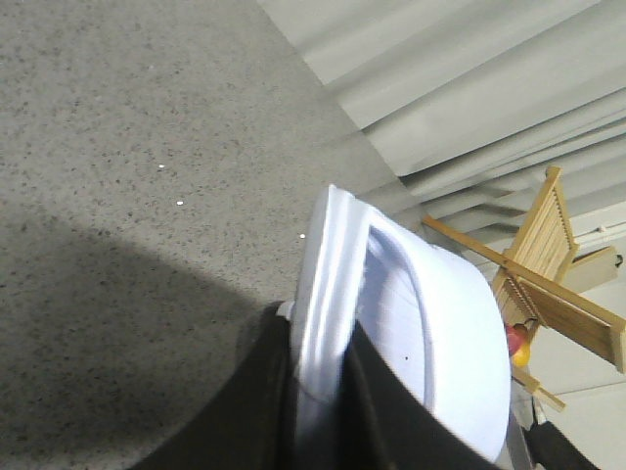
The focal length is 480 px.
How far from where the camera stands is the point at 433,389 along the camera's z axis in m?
0.140

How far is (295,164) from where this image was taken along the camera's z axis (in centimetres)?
53.1

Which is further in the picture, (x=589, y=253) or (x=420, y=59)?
(x=589, y=253)

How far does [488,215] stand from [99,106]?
1014mm

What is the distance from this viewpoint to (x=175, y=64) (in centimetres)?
38.4

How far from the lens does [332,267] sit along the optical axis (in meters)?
0.110

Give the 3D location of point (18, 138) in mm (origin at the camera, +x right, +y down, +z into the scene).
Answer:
(-146, -38, 240)

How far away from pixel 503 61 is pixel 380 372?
77.6 centimetres

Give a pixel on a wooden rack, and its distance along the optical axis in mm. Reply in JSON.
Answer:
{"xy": [553, 265], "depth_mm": 1149}

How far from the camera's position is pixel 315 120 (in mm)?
629

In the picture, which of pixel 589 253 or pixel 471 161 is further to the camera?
pixel 589 253

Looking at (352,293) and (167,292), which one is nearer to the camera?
(352,293)

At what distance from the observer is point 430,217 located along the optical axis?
101.6 centimetres

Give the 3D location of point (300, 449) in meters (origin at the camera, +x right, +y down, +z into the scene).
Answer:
(-0.002, 0.045, 0.093)

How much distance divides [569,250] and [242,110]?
1046 mm

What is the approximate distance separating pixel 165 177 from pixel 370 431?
11.25 inches

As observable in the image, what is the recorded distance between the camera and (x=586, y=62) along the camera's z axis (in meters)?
0.748

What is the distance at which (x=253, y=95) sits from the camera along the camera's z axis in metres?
0.492
